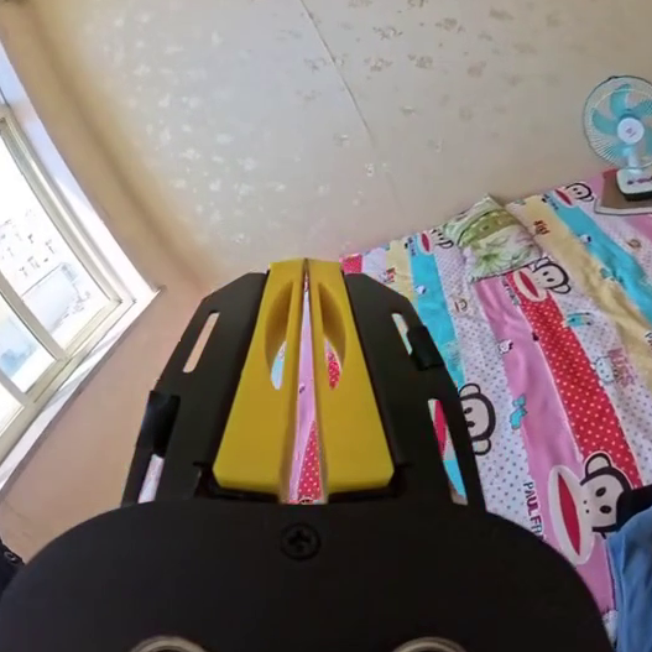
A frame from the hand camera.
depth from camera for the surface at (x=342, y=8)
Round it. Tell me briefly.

Maybe 1.1 m.

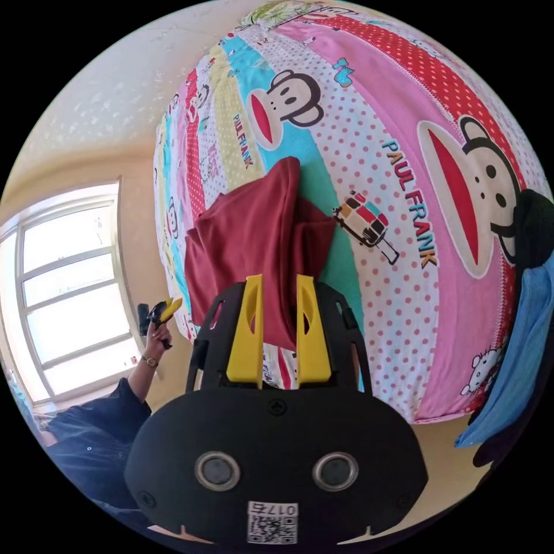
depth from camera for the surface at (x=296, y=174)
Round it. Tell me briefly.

Maybe 0.2 m.

